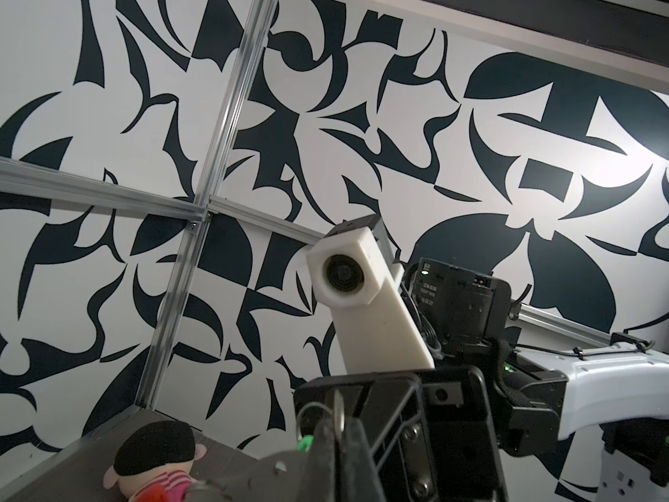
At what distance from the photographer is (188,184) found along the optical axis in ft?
2.32

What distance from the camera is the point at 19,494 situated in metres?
0.46

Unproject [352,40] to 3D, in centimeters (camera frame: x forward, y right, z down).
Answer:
(73.1, 4.0, -43.3)

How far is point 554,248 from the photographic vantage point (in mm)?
691

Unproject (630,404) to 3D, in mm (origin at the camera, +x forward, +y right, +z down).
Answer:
(300, 269, 131)

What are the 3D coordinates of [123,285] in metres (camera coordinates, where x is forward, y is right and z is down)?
(0.611, -0.388, 0.059)

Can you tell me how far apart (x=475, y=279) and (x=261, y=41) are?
73.7cm

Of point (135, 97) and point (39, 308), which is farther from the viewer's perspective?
point (135, 97)

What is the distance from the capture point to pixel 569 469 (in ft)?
2.25

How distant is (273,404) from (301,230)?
374 mm

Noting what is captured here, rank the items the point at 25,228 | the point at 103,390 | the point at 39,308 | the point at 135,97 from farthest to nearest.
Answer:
the point at 103,390 → the point at 135,97 → the point at 39,308 → the point at 25,228

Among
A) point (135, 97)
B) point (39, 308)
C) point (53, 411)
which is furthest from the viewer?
point (53, 411)

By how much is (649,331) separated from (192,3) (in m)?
1.04

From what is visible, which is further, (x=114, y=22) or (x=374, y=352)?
(x=114, y=22)

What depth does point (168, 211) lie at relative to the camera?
63.4cm

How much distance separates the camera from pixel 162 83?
549 millimetres

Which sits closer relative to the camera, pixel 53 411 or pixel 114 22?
pixel 114 22

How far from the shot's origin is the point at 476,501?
14.7cm

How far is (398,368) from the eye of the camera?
17.8 centimetres

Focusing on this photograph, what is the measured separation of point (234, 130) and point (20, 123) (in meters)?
0.42

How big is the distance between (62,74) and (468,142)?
2.252 feet

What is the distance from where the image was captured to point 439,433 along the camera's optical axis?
16.3 centimetres

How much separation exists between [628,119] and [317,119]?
0.64m
